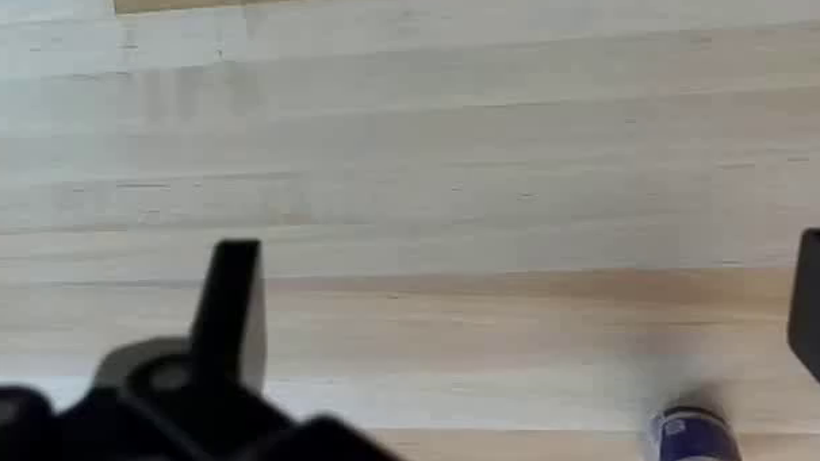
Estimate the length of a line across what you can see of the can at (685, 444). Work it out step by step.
Physical size ≈ 4.9 cm
Edges: (645, 446), (735, 442)
Size in pixels = √((735 − 645)² + (446 − 442)²) = 90 px
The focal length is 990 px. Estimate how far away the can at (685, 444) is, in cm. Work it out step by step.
Distance = focal length × physical size ÷ size in pixels = 990 × 4.9 ÷ 90 = 53.9 cm
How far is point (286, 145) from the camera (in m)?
0.61
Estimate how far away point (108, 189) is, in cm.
64.2
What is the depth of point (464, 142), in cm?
58.5
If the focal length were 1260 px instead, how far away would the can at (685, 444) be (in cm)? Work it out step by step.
Distance = focal length × physical size ÷ size in pixels = 1260 × 4.9 ÷ 90 = 68.6 cm
